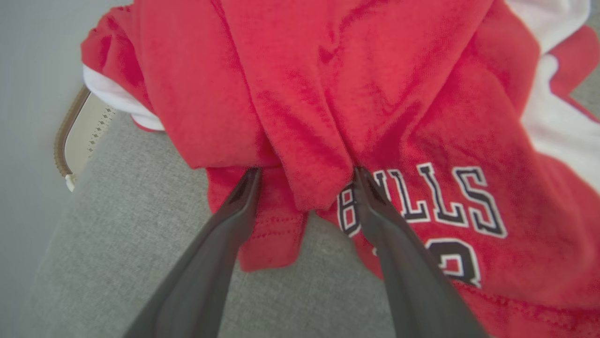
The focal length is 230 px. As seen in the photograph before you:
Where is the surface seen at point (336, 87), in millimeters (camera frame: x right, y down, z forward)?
(15, -29, 89)

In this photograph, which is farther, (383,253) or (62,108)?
(62,108)

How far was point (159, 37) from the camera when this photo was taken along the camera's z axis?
90 mm

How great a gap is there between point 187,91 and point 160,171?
0.04 m

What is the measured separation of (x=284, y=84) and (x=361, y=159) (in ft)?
0.14

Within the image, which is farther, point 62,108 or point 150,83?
point 62,108

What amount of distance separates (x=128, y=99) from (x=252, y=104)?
0.07 m

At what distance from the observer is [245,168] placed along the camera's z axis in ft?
0.34

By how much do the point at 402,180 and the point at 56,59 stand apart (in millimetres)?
502

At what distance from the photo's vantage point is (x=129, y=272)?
0.332 feet

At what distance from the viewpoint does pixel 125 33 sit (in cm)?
10.3

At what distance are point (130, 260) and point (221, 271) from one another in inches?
2.62

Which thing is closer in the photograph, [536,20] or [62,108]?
[536,20]

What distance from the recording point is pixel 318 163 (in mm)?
88

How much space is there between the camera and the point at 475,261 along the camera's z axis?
0.07 metres

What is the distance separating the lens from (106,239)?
10.7 cm

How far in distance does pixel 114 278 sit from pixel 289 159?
10.0cm

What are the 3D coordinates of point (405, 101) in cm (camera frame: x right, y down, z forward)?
(4.0, -2.2, 8.5)

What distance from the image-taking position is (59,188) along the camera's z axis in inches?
14.94

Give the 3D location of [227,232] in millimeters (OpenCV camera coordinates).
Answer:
(-23, 22, 72)

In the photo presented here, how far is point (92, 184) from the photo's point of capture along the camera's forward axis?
0.382 feet
